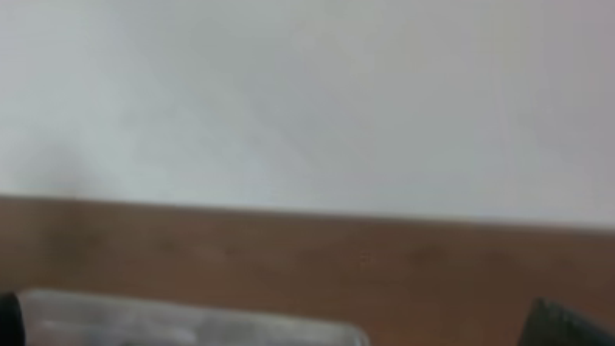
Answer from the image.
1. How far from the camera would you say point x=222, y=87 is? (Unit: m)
0.680 m
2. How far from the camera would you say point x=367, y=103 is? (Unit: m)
0.650 m
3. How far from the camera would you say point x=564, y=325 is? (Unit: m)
0.087 m
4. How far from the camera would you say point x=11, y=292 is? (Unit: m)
0.611 m
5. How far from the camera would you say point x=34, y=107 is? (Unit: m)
0.767 m
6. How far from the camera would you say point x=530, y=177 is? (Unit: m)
0.655 m
